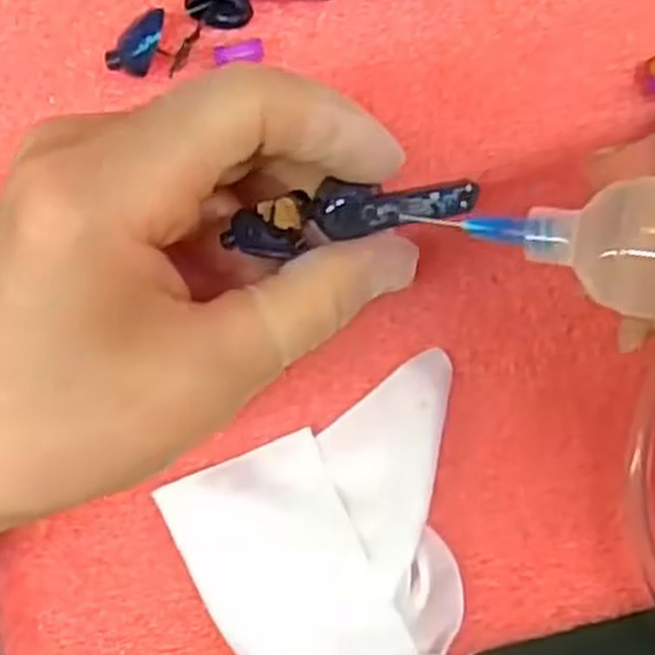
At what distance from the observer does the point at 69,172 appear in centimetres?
15.3

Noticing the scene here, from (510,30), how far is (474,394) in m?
0.093

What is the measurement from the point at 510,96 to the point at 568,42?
20 mm

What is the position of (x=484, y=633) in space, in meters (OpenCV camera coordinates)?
(0.041, 0.080, 0.240)

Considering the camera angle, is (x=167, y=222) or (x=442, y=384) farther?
(x=442, y=384)

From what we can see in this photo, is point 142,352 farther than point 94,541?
No

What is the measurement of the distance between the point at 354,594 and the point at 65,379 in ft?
0.313

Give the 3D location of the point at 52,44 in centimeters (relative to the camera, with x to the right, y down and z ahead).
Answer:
(-6.7, -6.9, 21.8)

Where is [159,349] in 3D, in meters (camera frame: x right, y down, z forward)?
(-0.032, 0.004, 0.170)

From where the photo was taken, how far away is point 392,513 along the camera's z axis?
222mm

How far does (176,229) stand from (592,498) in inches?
5.40

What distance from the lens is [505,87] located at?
0.736ft

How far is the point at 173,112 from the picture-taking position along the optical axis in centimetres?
16.0

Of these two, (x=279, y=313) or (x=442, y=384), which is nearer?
(x=279, y=313)

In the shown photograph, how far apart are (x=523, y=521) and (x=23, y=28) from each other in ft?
0.583

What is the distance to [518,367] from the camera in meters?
0.234

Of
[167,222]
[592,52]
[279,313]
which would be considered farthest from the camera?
[592,52]

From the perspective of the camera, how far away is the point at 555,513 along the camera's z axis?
0.238 metres

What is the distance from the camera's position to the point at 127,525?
0.233 m

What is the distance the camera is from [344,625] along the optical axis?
221 mm

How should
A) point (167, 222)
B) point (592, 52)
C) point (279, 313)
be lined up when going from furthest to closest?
point (592, 52), point (279, 313), point (167, 222)

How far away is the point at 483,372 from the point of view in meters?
0.233

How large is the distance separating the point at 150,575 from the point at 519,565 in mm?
96
